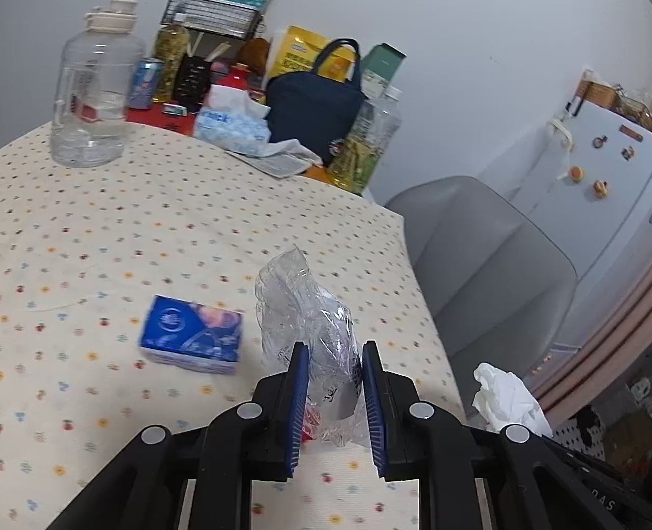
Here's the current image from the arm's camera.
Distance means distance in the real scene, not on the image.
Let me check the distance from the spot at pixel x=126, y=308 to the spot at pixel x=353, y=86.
26.3 in
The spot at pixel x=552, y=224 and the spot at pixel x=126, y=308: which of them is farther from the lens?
the spot at pixel x=552, y=224
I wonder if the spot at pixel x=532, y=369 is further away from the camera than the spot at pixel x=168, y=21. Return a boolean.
false
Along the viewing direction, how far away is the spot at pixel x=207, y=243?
12.7 in
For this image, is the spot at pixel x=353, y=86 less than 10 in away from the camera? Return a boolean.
false
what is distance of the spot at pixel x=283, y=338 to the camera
5.2 in
